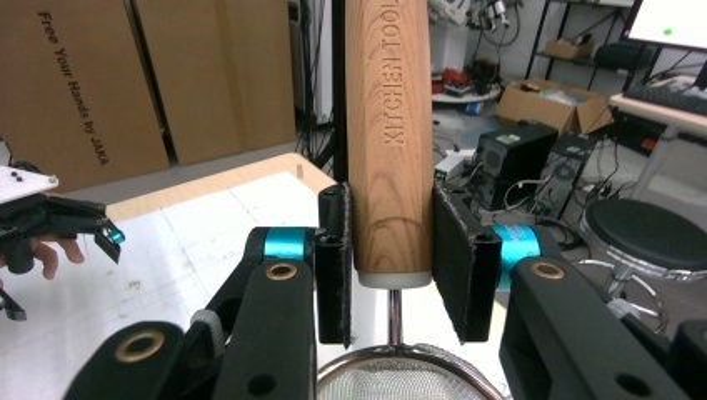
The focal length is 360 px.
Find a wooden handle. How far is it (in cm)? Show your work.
Pixel: (389, 90)
Edges: (349, 144), (431, 143)
Span in pixels = sqrt((431 - 349)^2 + (144 - 143)^2) = 82 px
Physical span ≈ 2.2 cm
Distance = focal length * physical span / span in pixels = 360 * 2.2 / 82 = 9.7 cm
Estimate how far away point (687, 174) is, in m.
2.300
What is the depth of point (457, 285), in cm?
8.1
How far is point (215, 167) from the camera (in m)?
2.143
